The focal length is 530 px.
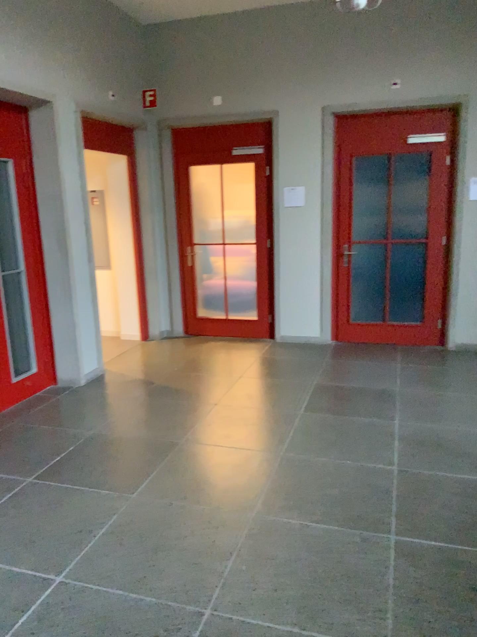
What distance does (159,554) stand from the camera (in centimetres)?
239

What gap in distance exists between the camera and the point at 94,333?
16.0 feet

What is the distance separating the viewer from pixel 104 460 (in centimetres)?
329

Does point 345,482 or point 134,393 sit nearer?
point 345,482

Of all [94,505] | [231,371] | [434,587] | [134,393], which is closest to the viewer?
[434,587]

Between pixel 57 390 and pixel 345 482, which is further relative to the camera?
pixel 57 390

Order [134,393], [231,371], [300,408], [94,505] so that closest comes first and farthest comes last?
[94,505] → [300,408] → [134,393] → [231,371]

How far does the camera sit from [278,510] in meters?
2.71

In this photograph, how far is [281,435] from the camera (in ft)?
11.7

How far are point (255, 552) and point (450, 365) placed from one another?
10.4 feet

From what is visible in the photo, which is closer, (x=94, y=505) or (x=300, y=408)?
(x=94, y=505)

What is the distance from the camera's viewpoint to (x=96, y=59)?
477 centimetres

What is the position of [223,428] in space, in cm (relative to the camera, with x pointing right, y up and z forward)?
(-10, -82, 370)

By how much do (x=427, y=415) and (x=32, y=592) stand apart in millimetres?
2782

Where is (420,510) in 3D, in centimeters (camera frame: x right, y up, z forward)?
(93, -101, 267)

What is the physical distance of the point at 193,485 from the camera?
117 inches

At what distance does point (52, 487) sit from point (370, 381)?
8.98 ft

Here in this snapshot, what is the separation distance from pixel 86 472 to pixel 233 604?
139 cm

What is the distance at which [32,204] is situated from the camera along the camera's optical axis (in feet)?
14.2

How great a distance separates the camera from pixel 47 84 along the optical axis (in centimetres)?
412

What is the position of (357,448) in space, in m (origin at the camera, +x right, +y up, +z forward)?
(0.77, -0.87, 3.36)

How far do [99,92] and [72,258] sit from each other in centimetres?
163

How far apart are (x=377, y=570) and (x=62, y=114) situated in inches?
156
